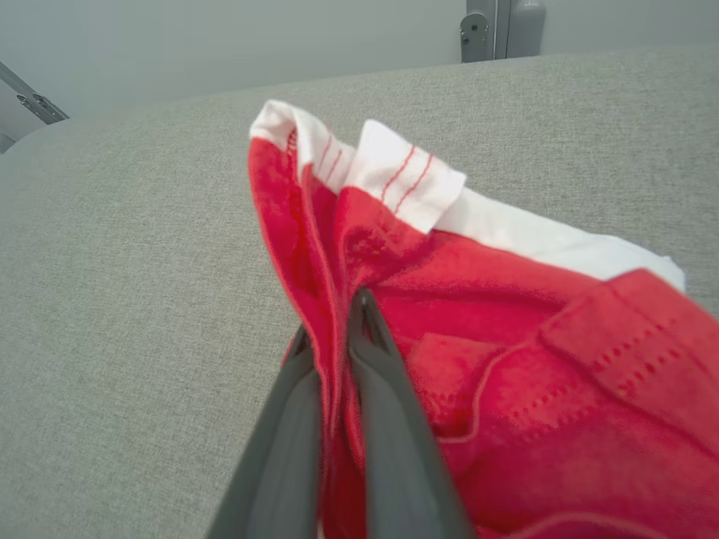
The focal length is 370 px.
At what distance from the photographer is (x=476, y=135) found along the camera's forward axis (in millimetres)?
239

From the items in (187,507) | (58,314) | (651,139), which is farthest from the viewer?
(58,314)

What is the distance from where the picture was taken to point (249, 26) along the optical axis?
1.824 feet

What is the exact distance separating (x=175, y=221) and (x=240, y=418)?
0.512ft

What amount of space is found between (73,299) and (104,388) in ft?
0.28

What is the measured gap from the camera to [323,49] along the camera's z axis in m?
0.57

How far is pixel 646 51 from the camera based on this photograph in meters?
0.26

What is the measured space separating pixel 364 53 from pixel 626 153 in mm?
471

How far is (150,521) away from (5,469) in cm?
13.5

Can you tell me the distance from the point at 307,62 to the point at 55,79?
60.1 centimetres

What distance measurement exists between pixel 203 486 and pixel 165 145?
28.0 cm

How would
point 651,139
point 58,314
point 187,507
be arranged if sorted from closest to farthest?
point 187,507
point 651,139
point 58,314

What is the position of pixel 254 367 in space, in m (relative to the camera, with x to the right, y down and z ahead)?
(-0.058, 0.055, 0.201)

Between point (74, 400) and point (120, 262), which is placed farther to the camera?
point (120, 262)

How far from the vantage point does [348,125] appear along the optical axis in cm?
27.0

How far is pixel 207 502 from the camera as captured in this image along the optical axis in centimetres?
18.0

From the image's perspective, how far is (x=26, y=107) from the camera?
80.6 cm

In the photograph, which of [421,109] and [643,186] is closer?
[643,186]

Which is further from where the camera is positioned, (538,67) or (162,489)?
(538,67)

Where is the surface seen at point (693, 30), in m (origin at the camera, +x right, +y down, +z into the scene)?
(0.410, -0.295, 0.460)

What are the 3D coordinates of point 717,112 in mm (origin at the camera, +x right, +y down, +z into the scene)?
(200, -88, 213)

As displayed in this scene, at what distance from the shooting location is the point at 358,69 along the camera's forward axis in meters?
0.59

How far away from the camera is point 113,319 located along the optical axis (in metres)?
0.24
